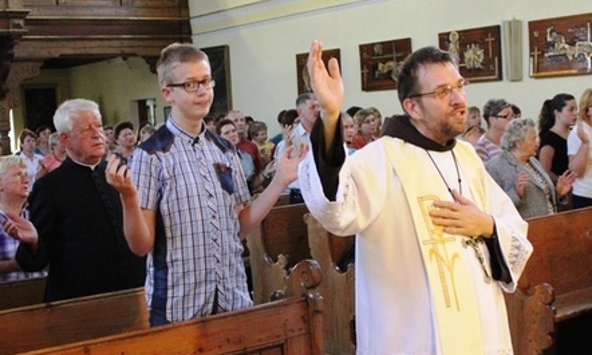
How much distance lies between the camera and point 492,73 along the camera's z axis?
33.8ft

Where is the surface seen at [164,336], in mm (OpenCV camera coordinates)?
(-407, 492, 2859)

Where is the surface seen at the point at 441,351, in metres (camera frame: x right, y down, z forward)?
(0.42, 0.50, 2.70)

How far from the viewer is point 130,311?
3826 millimetres

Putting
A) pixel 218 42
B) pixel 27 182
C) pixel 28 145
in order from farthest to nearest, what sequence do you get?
pixel 218 42, pixel 28 145, pixel 27 182

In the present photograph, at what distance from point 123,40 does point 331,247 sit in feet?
27.9

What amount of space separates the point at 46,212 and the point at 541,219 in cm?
289

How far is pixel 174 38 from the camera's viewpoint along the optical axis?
47.7 feet

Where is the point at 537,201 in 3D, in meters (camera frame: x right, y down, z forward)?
(1.48, 0.15, 5.75)

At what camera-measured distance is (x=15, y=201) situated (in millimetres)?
4495

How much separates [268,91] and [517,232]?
35.4 ft

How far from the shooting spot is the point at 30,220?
3897mm

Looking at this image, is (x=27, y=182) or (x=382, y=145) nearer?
(x=382, y=145)

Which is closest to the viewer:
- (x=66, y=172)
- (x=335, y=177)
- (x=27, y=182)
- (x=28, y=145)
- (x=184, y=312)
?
(x=335, y=177)

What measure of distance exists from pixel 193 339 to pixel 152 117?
13948 millimetres

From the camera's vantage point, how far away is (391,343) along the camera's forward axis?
108 inches

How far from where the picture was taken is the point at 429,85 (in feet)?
9.13

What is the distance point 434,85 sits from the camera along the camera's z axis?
2.78 metres

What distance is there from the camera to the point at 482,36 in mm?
10349

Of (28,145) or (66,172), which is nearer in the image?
(66,172)

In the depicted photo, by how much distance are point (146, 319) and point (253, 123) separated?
7161 millimetres

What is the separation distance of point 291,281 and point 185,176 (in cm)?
58

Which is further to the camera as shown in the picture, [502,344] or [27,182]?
[27,182]
